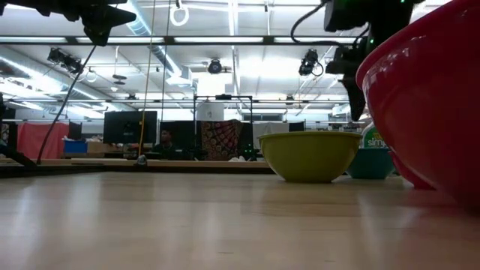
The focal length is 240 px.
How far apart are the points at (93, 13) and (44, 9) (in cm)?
6.7
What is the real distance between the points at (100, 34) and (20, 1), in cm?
11.1
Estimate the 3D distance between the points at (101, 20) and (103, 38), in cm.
6.6
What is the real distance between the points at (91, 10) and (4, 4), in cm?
12.8
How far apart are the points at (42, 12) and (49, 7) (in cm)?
2.8
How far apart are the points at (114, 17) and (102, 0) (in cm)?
5.3
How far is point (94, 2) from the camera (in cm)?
36.6
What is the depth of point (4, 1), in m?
0.387
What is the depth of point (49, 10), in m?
0.393
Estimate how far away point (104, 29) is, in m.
0.427
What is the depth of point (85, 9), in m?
0.412
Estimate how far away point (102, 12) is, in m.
0.420
